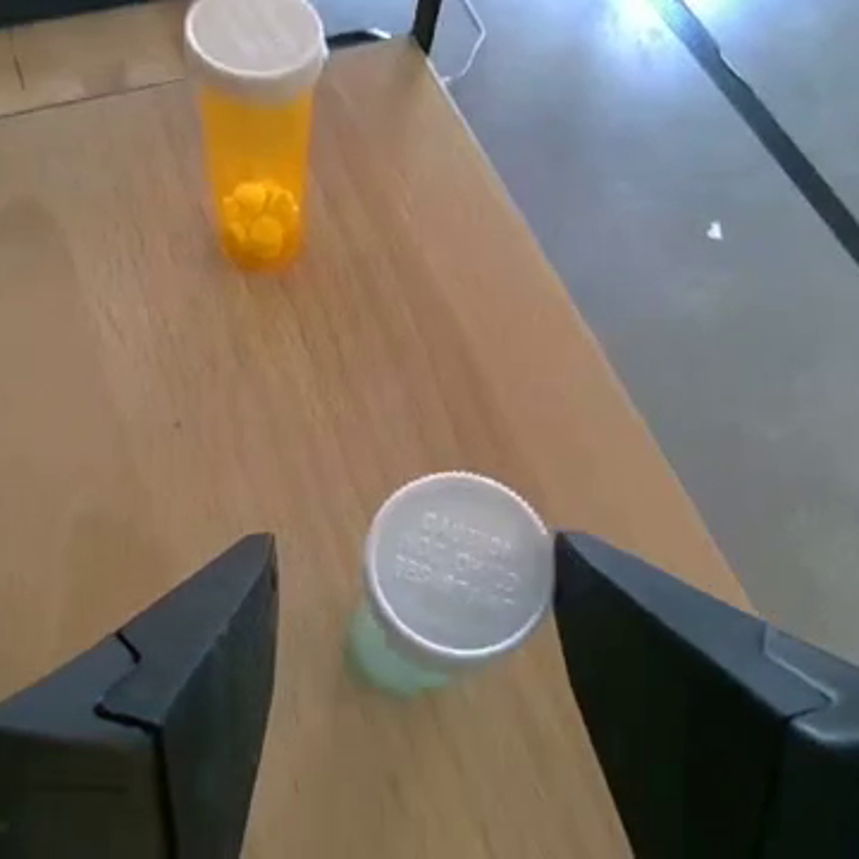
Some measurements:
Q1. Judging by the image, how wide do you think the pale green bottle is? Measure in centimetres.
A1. 2.5

